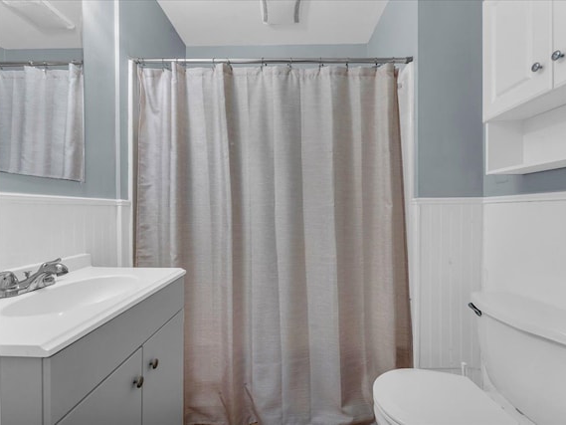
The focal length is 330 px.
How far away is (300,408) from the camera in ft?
5.42

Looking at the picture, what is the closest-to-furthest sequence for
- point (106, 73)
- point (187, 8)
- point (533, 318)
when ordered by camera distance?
point (533, 318) < point (106, 73) < point (187, 8)

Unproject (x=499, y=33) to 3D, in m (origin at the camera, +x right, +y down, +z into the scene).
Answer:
(0.82, -0.68, 1.21)

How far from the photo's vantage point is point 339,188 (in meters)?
1.66

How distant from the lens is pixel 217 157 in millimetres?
1673

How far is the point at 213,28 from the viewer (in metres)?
2.42

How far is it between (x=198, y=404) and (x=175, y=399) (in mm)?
521

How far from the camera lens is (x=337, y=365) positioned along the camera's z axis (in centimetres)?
164

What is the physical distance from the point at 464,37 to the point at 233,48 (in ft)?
5.85

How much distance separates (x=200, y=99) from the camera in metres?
1.68

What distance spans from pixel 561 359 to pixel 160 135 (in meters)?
1.81

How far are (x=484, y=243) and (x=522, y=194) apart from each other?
0.35 meters

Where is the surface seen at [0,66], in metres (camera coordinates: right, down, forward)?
(-0.90, -0.47, 1.06)

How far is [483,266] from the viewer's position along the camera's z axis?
160 centimetres

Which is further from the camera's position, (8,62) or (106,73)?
(106,73)

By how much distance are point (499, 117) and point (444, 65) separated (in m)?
0.47

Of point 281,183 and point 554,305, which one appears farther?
point 281,183

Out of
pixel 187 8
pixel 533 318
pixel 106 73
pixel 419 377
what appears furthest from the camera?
pixel 187 8

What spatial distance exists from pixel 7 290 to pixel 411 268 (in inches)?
64.6

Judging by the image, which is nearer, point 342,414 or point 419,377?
point 419,377

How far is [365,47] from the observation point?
2.68 m

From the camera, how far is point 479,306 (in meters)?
1.23

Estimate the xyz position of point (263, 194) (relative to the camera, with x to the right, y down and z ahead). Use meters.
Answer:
(-0.10, -0.09, 1.67)
